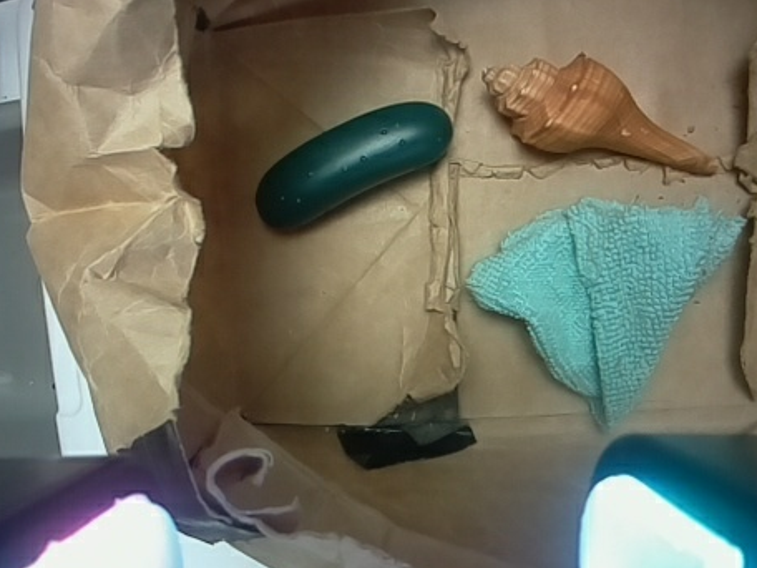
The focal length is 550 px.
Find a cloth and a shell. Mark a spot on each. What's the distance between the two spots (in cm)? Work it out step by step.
Cloth: at (613, 286), depth ~ 16.9 cm
Shell: at (590, 110), depth ~ 16.7 cm
Offset in the image plane ~ 5.5 cm
Depth offset = 16.9 - 16.7 = 0.2 cm
Distance = sqrt(offset in the image plane**2 + depth offset**2) = sqrt(5.5**2 + 0.2**2) = 5.5 cm
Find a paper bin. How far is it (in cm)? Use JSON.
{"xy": [110, 206], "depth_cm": 11.5}
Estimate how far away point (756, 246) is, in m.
0.17
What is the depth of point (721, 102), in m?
0.18
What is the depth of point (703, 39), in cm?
18.1
